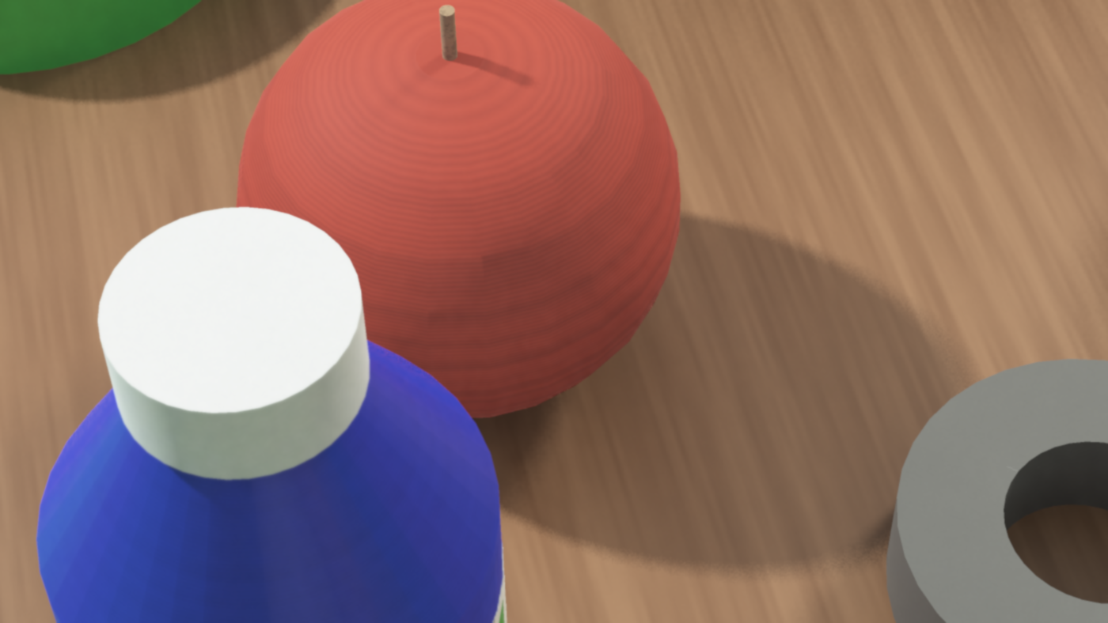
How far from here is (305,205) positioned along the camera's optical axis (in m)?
0.394

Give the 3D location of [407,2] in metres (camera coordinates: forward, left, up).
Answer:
(0.408, 0.025, 0.052)

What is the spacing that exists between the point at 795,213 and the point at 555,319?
0.285ft

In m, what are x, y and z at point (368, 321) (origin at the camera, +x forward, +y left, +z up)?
(0.396, 0.030, -0.002)

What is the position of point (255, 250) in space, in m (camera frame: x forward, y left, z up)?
(0.283, 0.035, 0.007)

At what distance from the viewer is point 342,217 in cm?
39.1

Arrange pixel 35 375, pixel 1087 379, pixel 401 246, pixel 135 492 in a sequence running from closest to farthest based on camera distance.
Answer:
1. pixel 135 492
2. pixel 401 246
3. pixel 1087 379
4. pixel 35 375

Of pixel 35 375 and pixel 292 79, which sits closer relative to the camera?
pixel 292 79

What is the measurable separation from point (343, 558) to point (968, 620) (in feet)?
0.449

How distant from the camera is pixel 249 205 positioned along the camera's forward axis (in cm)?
40.8

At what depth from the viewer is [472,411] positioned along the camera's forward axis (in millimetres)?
413

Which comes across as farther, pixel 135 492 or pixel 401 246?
pixel 401 246

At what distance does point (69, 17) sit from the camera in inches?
19.12

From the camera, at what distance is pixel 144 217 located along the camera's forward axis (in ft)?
1.541

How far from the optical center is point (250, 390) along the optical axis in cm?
27.1

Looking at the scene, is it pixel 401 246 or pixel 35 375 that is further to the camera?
pixel 35 375

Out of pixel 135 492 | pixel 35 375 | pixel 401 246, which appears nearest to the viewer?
pixel 135 492

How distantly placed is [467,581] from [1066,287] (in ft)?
0.626

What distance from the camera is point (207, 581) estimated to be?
0.942ft

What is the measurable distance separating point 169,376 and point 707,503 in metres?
0.172

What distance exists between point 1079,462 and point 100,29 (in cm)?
21.3

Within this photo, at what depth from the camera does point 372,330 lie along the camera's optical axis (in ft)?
1.301

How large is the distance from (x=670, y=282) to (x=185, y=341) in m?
0.193
